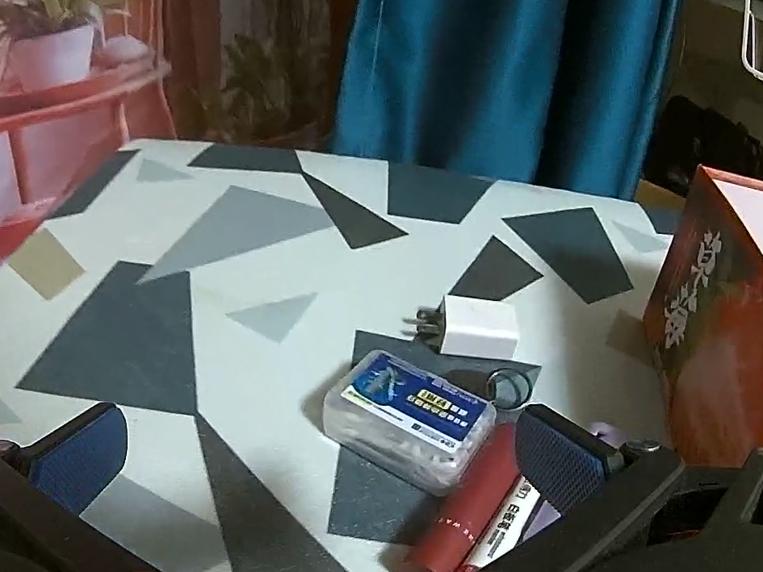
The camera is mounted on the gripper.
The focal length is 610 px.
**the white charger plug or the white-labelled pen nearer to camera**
The white-labelled pen

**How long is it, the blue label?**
6.3 cm

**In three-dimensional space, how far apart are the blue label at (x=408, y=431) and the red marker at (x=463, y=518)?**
5.1 cm

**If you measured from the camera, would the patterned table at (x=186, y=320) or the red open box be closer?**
The red open box

